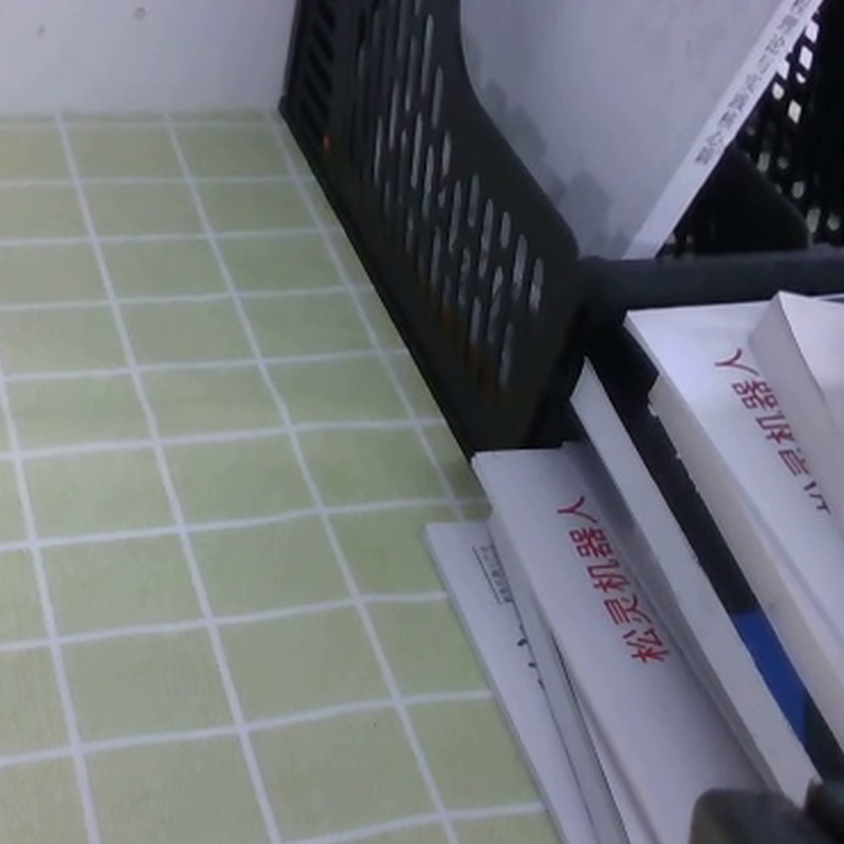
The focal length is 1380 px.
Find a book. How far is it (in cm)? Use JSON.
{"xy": [571, 783], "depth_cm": 40.6}
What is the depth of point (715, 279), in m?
0.432
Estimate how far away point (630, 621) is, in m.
0.422
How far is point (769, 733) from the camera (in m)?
0.356
